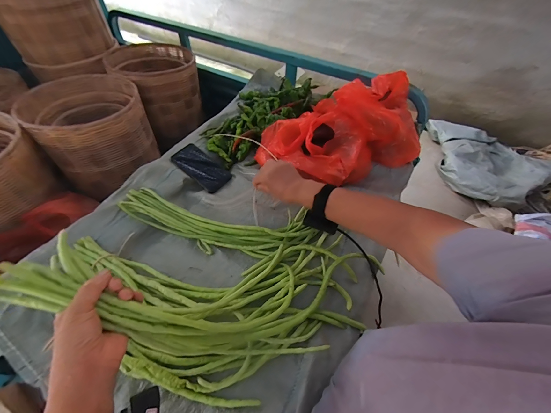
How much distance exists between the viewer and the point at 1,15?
2.566 feet

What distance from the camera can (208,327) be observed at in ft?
1.111

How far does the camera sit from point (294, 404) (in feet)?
1.153

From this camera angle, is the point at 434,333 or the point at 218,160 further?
the point at 218,160

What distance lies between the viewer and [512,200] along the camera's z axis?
1794 millimetres

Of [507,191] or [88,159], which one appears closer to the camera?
[88,159]

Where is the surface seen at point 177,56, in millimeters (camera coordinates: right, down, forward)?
(-452, -695, 1122)

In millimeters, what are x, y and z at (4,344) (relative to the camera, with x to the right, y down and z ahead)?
(-444, 226, 398)

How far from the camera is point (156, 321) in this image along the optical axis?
12.34 inches

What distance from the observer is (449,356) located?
0.219m

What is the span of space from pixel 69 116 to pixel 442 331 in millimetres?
1181

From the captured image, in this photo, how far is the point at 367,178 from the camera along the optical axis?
662 mm

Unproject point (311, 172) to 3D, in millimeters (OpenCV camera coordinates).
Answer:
(87, -82, 590)

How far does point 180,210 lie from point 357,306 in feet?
1.444

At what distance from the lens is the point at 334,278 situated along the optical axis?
0.488 meters

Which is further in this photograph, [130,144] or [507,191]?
[507,191]

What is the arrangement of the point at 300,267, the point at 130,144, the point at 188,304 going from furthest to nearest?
the point at 130,144
the point at 300,267
the point at 188,304

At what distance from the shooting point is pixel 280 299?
0.444 meters

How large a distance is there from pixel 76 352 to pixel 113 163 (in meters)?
0.737

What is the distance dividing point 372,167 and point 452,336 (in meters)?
0.515

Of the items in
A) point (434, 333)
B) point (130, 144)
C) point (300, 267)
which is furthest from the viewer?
point (130, 144)

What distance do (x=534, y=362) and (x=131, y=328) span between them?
0.385m

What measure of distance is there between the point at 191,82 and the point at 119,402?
1.025 meters
